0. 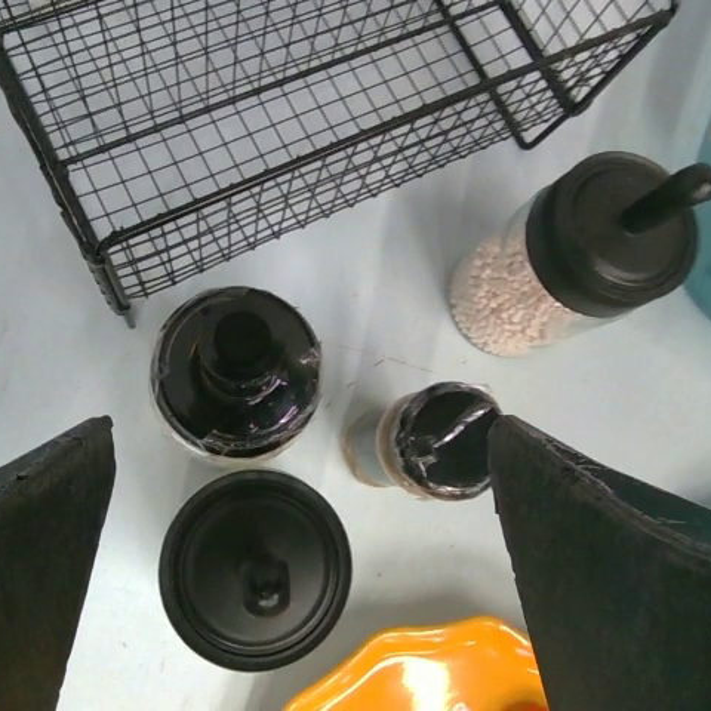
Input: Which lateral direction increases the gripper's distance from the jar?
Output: left
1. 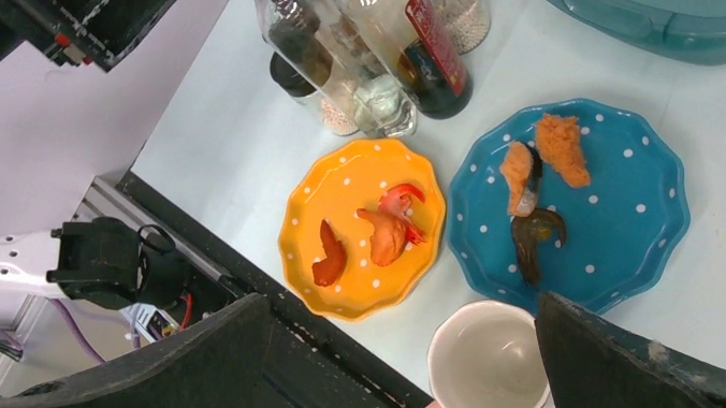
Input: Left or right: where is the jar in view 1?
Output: right
